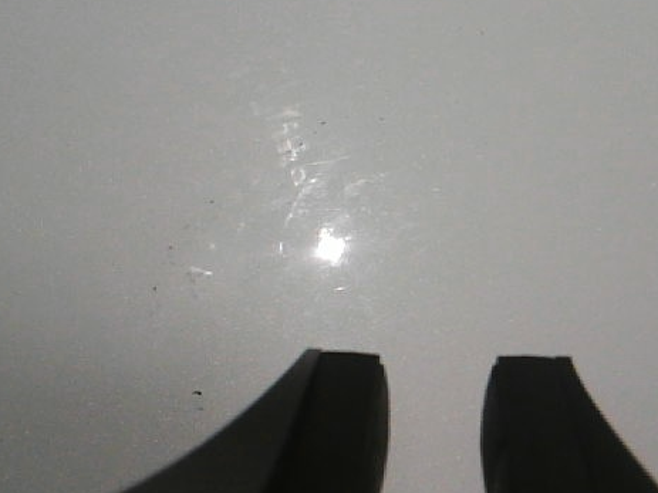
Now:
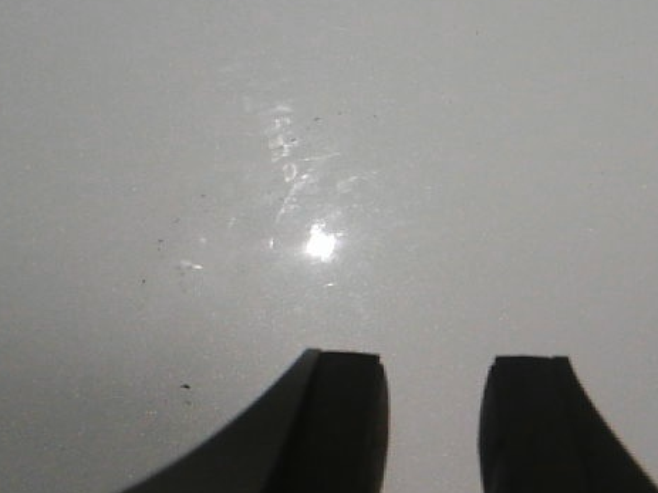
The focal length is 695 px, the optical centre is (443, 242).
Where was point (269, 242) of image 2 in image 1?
[278, 247]
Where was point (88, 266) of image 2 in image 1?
[99, 274]
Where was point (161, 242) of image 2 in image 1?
[171, 249]
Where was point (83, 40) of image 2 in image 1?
[90, 49]
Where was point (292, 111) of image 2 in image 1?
[299, 115]
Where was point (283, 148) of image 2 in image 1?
[291, 152]
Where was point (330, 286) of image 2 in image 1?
[339, 290]
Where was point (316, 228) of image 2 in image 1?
[325, 231]
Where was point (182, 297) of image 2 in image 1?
[193, 304]
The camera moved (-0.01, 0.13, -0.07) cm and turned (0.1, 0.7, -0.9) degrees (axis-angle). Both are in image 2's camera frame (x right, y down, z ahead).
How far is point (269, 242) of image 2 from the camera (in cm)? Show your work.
Match in image 1: (278, 247)
Lens distortion: small
Corrected for the turn = (278, 247) rotated by (-0.1, -0.7, 0.9) degrees = (269, 246)
Disparity in y = 246 - 242 = 4 px, too small to triangulate
Depth ≈ 31.9 cm
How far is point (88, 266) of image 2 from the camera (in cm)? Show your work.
Match in image 1: (99, 274)
Lens distortion: small
Corrected for the turn = (99, 274) rotated by (-0.1, -0.7, 0.9) degrees = (88, 270)
Disparity in y = 270 - 266 = 4 px, too small to triangulate
Depth ≈ 30.2 cm
